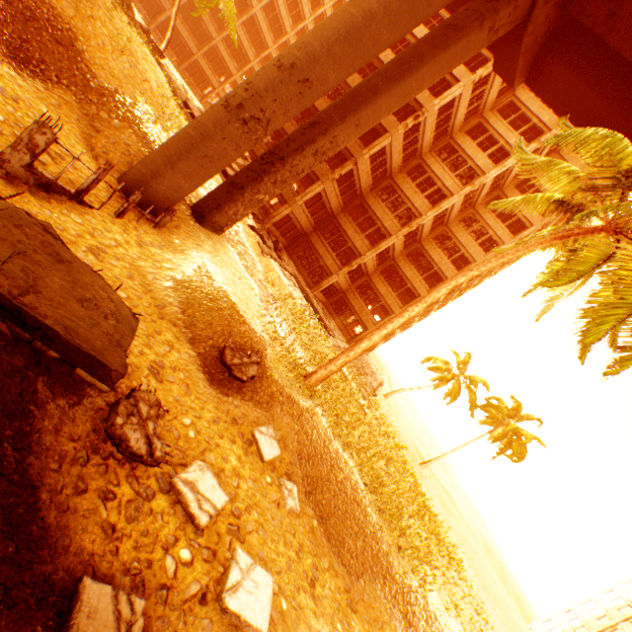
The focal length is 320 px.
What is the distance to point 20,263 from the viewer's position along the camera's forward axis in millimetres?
4098

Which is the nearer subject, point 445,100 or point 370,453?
point 370,453

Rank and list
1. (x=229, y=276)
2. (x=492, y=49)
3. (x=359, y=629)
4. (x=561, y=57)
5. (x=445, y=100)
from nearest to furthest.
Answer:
(x=359, y=629) → (x=229, y=276) → (x=561, y=57) → (x=492, y=49) → (x=445, y=100)

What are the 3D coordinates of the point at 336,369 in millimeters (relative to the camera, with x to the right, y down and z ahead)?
(745, 1980, 11625)

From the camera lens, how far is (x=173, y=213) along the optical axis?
1222 centimetres

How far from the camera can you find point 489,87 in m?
24.5

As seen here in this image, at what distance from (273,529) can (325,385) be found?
848 centimetres

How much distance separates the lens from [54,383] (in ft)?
13.5

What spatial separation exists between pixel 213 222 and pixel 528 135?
2761cm

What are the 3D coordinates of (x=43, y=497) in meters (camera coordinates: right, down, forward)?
(-2.93, 1.95, 3.40)

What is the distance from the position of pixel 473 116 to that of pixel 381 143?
1018cm

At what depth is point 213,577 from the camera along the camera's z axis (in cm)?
468

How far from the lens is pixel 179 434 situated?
6020 millimetres

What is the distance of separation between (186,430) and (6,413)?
330cm

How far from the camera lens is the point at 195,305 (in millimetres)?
8922

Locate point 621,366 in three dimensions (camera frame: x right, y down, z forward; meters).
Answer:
(9.82, 1.63, 10.15)

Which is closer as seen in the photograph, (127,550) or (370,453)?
(127,550)

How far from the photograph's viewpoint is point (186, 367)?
757 cm

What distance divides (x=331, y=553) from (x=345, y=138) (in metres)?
14.5

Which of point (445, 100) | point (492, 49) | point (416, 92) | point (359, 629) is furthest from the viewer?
point (445, 100)

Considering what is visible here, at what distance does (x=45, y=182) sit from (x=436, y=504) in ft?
122

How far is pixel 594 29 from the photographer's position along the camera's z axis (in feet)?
39.3

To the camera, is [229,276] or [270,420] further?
[229,276]
